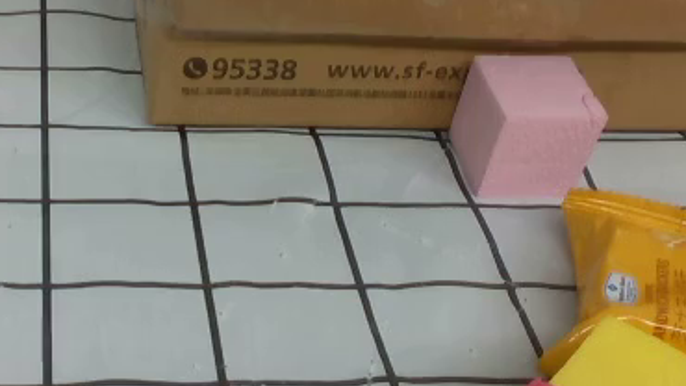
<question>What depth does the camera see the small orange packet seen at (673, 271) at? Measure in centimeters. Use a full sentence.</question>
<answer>Along the camera's viewing axis, the small orange packet seen at (673, 271) is 33.8 centimeters out.</answer>
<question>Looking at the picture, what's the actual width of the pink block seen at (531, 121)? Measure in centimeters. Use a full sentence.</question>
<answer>Measured across, the pink block seen at (531, 121) comes to 5.4 centimeters.</answer>
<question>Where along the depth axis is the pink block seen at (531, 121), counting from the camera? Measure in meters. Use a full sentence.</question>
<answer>Seen from the camera, the pink block seen at (531, 121) lies at a depth of 0.386 meters.</answer>
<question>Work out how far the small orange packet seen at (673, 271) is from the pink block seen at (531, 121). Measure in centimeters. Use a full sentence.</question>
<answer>The distance of the small orange packet seen at (673, 271) from the pink block seen at (531, 121) is about 7.6 centimeters.</answer>
